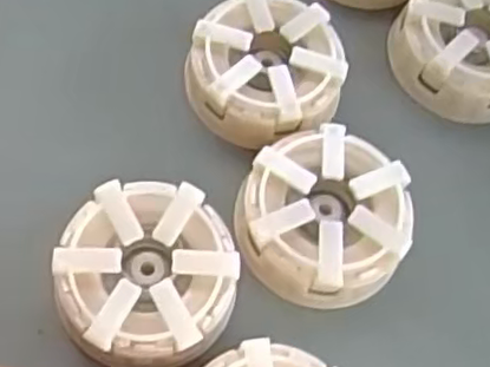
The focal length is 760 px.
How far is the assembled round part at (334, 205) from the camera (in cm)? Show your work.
Opposite edges: (324, 123), (324, 309)
Actual size ≈ 6.8 cm
Size in pixels = 309 − 123 = 186 px
Depth = focal length × actual size / size in pixels = 760 × 6.8 / 186 = 27.8 cm
